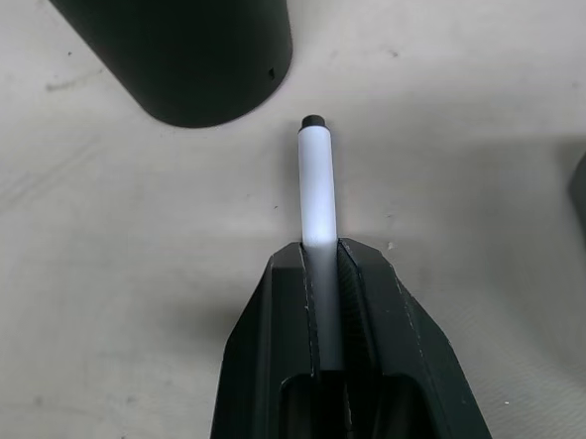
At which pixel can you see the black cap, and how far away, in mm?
(312,122), 112 mm

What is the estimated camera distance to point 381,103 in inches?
5.20

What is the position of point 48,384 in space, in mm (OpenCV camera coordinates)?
(-69, 47, 108)

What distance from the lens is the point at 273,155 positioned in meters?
0.130

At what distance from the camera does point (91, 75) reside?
0.159 metres

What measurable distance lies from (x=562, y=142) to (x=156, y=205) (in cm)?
12.7

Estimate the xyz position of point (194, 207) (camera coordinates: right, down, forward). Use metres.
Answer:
(-0.032, -0.004, 0.126)

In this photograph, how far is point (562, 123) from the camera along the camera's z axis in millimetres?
118

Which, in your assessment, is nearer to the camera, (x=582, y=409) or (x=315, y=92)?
(x=582, y=409)

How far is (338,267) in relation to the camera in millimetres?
90

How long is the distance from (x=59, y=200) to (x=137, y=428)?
0.083 metres

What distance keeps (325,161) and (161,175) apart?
0.061 metres

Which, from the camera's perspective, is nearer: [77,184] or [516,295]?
[516,295]

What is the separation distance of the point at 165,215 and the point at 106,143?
0.141 ft

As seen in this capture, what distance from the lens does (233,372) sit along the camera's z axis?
0.062 m

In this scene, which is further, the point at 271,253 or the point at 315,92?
the point at 315,92

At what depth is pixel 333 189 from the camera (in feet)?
0.346

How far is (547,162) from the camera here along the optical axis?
0.113 meters
